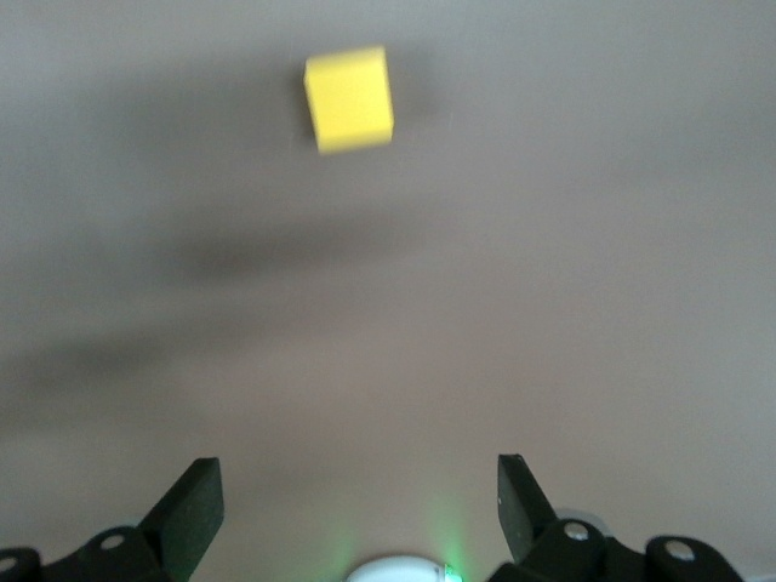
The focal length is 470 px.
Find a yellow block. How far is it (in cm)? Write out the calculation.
Location: (348, 91)
Opposite edges: (309, 106), (390, 94)
Apparent size = √((390 − 309)² + (106 − 94)²) = 82 px
Physical size ≈ 5.6 cm
Depth = focal length × physical size / apparent size = 470 × 5.6 / 82 = 32.1 cm
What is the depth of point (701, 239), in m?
0.42
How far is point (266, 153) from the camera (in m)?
0.36
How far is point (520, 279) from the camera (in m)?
0.43
